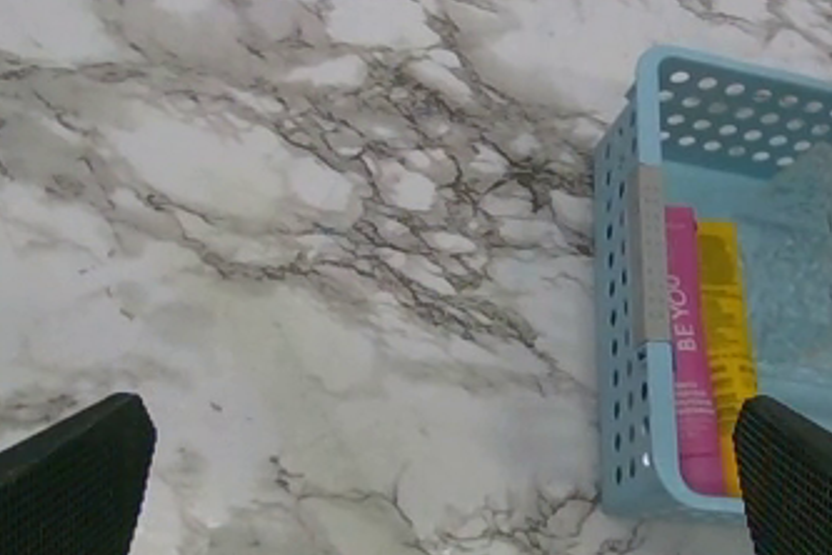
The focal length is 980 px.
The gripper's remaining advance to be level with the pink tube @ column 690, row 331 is 19.8 cm.
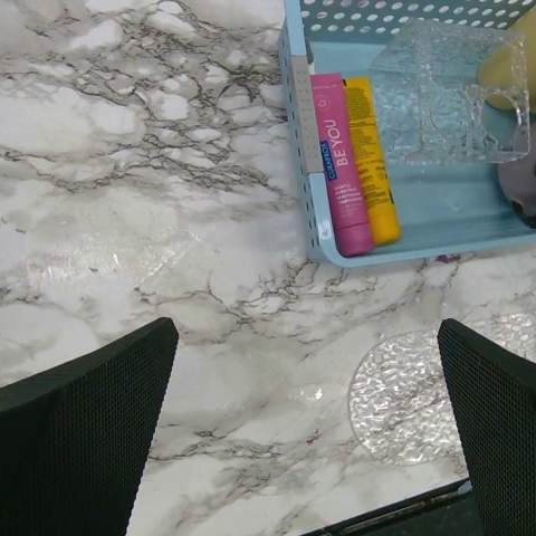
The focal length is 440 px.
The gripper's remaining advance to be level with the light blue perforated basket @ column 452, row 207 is 23.6 cm.
